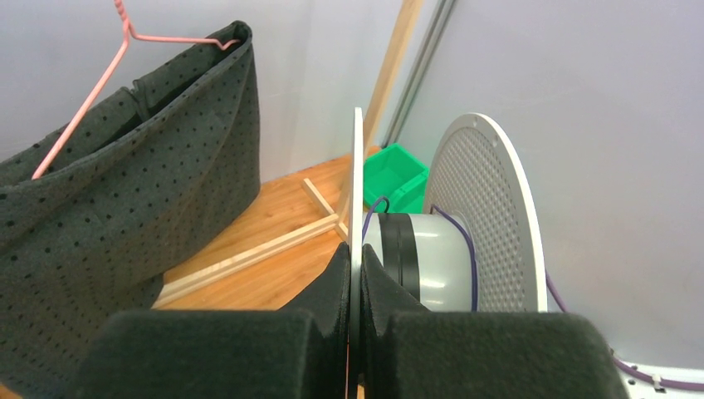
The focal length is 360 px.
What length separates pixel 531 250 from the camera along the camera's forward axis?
125 mm

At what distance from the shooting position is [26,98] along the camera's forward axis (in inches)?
16.56

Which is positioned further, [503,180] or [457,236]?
[457,236]

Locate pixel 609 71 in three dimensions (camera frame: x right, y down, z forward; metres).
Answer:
(0.435, -0.228, 0.613)

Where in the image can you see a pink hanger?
(84,109)

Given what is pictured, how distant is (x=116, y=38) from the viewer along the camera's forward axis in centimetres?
43.8

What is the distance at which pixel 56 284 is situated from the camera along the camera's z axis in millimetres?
323

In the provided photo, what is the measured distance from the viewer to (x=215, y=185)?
57.5 cm

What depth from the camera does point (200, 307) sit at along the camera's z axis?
62.2 centimetres

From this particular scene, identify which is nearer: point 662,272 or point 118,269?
point 118,269

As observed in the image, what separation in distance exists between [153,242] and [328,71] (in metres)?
0.47

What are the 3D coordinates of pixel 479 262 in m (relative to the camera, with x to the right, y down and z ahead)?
(0.056, 0.028, 0.167)

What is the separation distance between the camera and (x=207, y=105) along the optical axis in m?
0.44

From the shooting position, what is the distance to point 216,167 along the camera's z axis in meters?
0.55

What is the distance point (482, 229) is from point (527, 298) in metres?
0.04

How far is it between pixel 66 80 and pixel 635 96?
84.2 cm

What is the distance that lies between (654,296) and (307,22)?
82.1 centimetres

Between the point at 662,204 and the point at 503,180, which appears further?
the point at 662,204
